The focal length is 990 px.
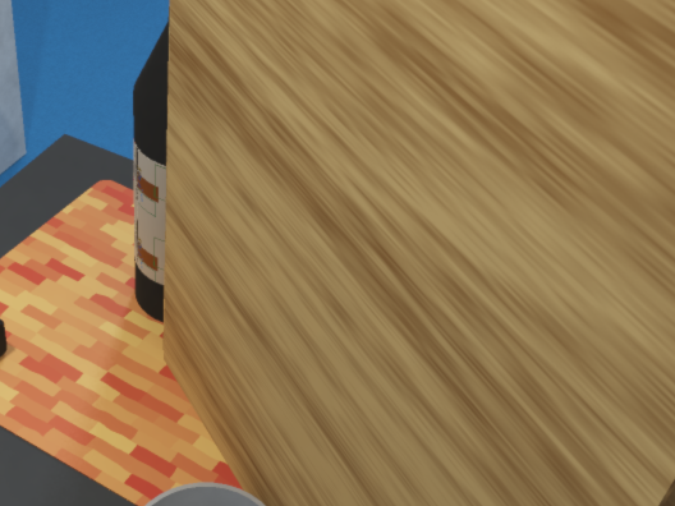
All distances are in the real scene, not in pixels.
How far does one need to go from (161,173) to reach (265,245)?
17.1 cm

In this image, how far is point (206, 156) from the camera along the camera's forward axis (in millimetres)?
545

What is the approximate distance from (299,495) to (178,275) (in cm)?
16.7

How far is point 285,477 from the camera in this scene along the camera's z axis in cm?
57.6

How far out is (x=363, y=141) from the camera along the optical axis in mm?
399

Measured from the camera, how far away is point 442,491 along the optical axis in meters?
0.42

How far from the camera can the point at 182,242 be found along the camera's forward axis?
2.025 ft

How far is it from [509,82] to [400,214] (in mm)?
90

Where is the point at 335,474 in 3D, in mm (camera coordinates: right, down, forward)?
(-1, 115, 514)

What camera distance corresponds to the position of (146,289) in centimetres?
73.5

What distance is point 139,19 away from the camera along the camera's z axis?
2.49 metres

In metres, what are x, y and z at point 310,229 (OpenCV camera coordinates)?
(-0.013, -0.011, 0.462)

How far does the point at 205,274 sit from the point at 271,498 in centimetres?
14.4

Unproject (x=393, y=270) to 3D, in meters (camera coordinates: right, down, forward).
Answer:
(0.023, 0.007, 0.408)

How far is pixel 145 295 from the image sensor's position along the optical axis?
741 mm

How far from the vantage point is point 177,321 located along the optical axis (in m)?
0.67
